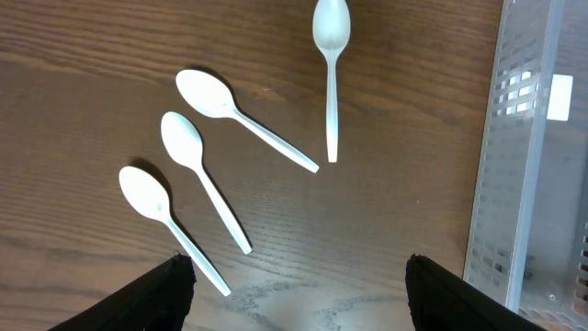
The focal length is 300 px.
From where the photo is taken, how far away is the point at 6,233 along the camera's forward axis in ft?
1.06

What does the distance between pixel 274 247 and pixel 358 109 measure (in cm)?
16.7

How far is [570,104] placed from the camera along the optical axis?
296 millimetres

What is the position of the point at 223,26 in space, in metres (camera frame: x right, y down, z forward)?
(-0.076, -0.145, 0.309)

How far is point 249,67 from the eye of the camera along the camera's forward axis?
0.31 metres

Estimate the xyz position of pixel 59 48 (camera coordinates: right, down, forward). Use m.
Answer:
(-0.254, -0.126, 0.317)

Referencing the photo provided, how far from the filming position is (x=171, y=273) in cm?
8.6

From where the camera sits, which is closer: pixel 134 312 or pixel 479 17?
pixel 134 312

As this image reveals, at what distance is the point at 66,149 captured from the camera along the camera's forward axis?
0.32 meters

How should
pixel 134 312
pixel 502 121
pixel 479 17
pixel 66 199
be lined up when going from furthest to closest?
pixel 66 199, pixel 479 17, pixel 502 121, pixel 134 312

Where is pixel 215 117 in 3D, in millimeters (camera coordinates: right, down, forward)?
(-84, -51, 311)

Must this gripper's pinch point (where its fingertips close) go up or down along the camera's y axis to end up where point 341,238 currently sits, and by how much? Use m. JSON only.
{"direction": "down", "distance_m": 0.041}

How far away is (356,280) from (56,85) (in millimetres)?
381

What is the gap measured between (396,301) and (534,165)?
183mm

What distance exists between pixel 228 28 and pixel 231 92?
67 mm

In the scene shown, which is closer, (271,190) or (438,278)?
(438,278)

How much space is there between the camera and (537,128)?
21.7 centimetres

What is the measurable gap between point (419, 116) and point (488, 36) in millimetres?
106

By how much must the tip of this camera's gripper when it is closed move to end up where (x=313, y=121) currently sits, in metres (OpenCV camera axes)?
(0.019, -0.079, 0.212)

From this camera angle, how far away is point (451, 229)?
30.5 centimetres

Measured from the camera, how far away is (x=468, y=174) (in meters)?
0.30

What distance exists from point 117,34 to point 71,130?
114 millimetres

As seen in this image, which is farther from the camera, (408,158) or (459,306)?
(408,158)

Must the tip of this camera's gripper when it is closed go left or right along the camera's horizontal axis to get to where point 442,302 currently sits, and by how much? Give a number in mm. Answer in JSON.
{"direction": "right", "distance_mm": 38}

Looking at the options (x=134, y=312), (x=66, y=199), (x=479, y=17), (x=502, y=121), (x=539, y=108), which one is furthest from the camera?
(x=66, y=199)

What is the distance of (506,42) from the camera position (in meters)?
0.28

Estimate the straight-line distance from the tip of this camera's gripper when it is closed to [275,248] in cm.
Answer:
22.5
